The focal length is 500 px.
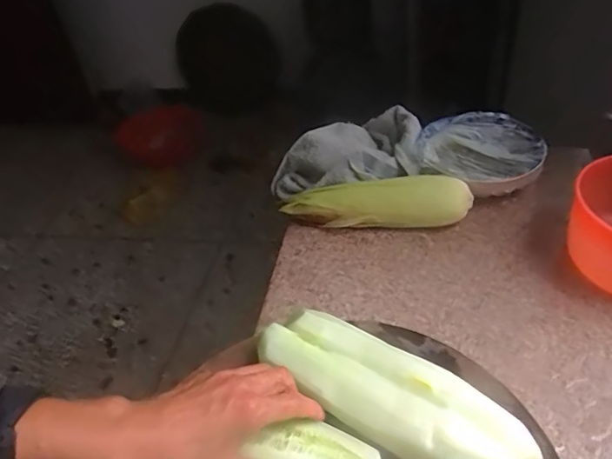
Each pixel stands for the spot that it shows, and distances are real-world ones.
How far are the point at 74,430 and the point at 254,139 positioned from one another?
73.90 inches

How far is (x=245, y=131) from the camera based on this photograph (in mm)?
2174

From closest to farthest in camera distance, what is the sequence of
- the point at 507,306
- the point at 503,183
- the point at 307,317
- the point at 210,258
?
the point at 307,317
the point at 507,306
the point at 503,183
the point at 210,258

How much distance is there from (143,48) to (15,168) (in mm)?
792

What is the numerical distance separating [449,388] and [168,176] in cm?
187.6

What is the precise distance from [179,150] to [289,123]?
1.682 feet

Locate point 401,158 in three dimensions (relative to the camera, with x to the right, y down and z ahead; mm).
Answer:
(135, -101, 696)

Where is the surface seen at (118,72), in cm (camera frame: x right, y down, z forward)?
(-88.2, -74.2, 240.7)

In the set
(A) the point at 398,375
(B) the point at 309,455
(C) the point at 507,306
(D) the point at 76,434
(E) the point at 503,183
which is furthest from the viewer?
(E) the point at 503,183

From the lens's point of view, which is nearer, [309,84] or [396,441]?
[396,441]

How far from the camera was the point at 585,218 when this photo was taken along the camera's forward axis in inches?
20.17

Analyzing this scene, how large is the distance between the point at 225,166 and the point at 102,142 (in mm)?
653

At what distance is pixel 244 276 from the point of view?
5.532 feet

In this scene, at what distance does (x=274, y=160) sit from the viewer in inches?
80.24

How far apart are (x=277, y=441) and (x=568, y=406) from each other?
0.906 ft

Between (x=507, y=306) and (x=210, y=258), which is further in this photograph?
(x=210, y=258)

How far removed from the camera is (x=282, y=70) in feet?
7.214

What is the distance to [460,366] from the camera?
457 millimetres

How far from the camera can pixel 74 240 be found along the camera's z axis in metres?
1.916

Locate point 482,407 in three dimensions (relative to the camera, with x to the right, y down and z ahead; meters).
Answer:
(0.145, 0.147, 0.400)

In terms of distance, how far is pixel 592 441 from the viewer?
428 mm

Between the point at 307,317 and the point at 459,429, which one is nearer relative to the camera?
the point at 459,429

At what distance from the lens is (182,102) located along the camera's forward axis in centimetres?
233.8
